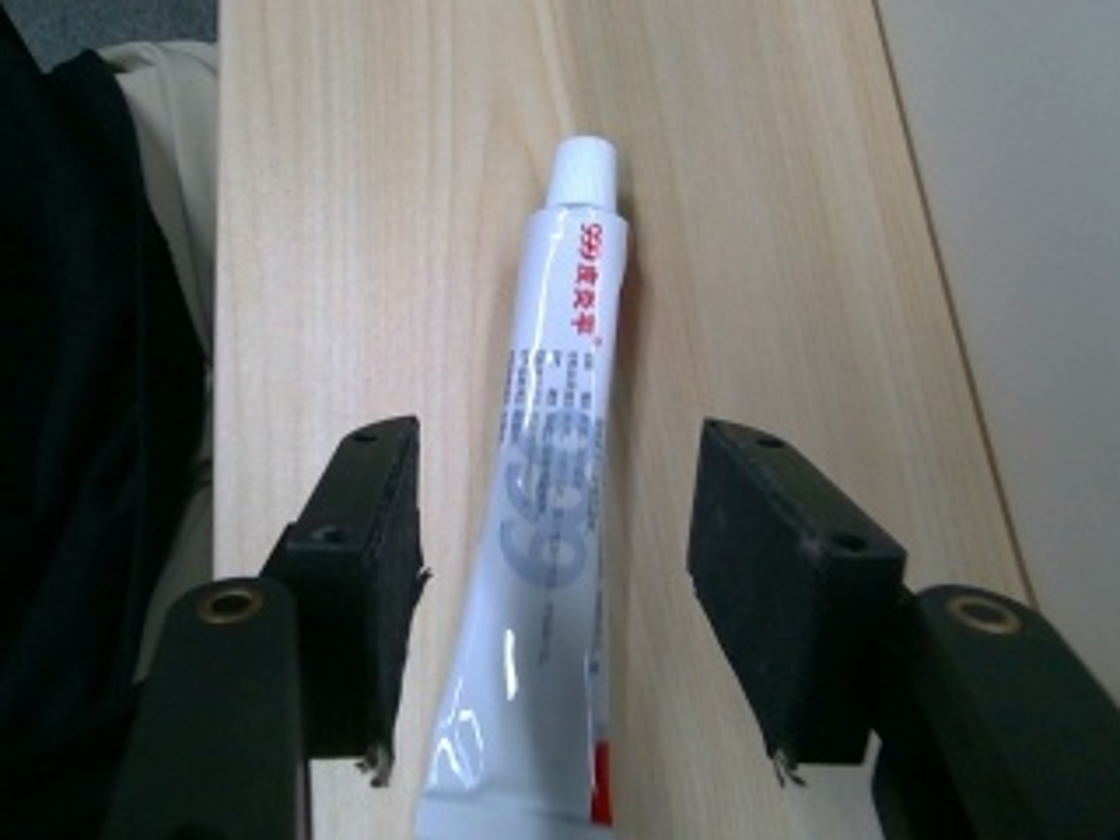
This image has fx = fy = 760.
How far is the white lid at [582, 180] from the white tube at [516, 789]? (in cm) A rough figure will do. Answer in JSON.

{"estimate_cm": 12}

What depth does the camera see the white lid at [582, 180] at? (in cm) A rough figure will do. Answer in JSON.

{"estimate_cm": 15}

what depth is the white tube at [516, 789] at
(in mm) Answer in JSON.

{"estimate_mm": 135}

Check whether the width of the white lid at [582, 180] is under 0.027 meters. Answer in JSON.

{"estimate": true}

